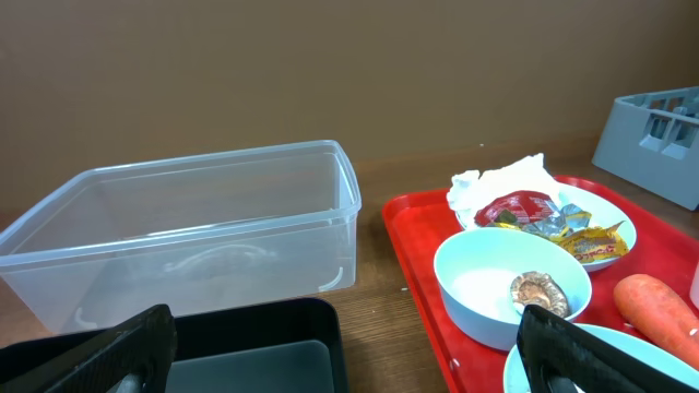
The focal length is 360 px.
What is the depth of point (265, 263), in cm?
31.9
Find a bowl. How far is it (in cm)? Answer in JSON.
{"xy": [484, 255], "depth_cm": 35.5}
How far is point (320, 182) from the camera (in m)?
0.469
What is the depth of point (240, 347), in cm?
29.4
